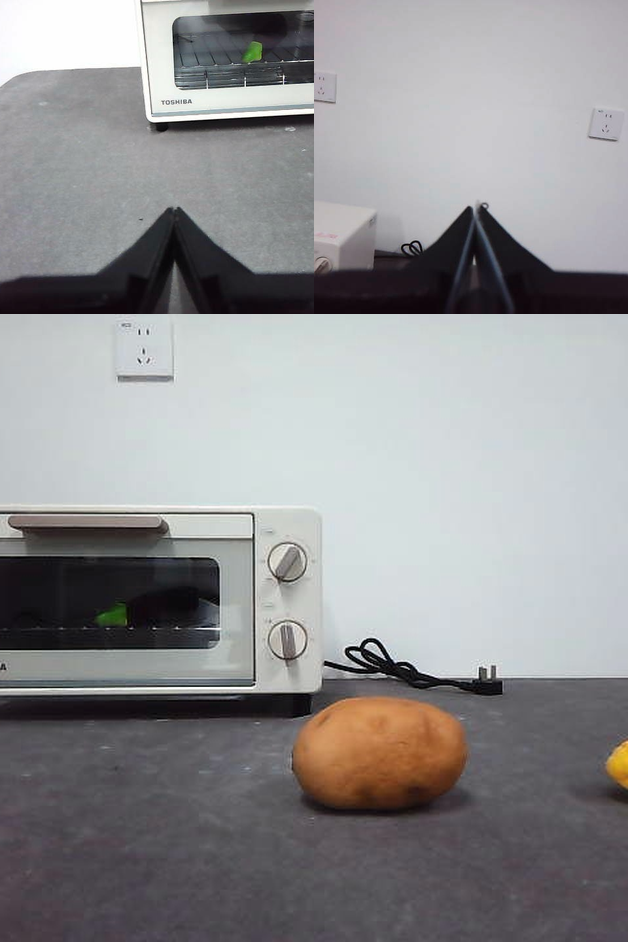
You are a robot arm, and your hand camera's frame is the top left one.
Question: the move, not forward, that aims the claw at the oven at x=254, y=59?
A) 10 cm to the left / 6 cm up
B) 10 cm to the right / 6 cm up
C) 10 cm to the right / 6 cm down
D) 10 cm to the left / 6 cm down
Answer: B) 10 cm to the right / 6 cm up

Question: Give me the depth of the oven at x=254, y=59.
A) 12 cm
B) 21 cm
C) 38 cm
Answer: C) 38 cm

